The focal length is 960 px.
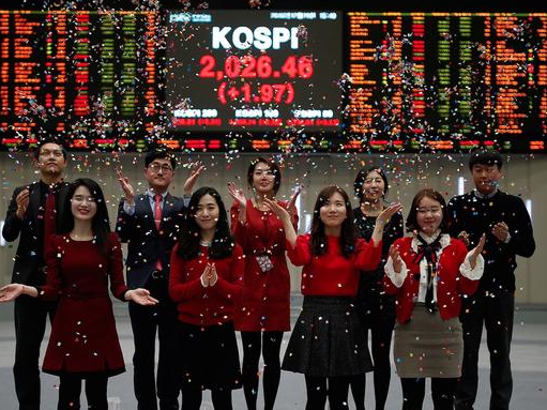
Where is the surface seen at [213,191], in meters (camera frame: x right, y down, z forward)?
(-0.33, -0.08, 5.33)

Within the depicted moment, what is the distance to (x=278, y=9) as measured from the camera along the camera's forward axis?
530 inches

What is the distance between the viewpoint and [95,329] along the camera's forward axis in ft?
16.7

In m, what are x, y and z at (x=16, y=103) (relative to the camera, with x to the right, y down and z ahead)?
(-3.68, -1.46, 13.57)

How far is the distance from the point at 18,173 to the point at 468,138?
687cm

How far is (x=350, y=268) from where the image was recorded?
5.25 metres

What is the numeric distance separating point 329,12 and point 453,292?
8819mm

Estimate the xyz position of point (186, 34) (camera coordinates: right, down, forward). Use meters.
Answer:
(-1.21, -2.37, 13.26)

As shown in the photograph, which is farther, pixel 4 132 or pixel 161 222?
pixel 4 132

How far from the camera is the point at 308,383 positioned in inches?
207

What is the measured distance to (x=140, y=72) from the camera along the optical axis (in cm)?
1340

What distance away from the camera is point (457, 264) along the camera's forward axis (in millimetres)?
5324

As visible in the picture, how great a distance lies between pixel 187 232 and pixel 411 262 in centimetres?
126

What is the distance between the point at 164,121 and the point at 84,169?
7.20 feet

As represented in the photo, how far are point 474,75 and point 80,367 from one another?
33.1ft

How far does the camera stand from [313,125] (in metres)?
13.3

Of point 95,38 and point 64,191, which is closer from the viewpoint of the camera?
point 64,191

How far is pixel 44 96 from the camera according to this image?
529 inches

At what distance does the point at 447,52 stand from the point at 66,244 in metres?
9.55

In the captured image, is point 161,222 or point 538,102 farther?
point 538,102

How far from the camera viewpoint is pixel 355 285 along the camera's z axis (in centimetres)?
527
